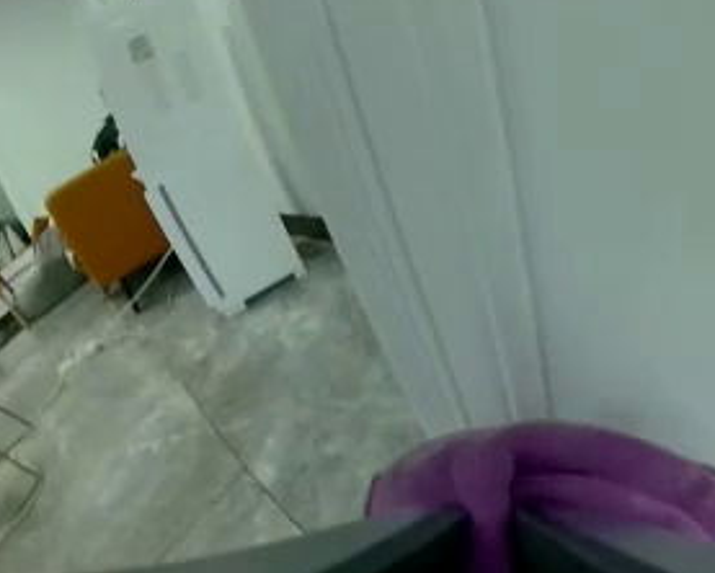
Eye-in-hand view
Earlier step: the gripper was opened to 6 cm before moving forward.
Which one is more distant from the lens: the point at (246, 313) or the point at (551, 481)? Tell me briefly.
That would be the point at (246, 313).
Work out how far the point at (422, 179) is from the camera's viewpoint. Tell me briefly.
I'd estimate 12.7 centimeters.
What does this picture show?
A tilted indoor view shows a grey floor, a tall white appliance-like unit, an orange chair and a purple object near the gripper.
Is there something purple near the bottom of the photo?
Yes, there is a purple object there.
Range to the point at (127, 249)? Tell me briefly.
About 151.8 centimeters.
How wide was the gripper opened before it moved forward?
6 cm
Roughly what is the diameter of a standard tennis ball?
About 6.7 cm
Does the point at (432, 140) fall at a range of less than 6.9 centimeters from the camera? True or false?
false
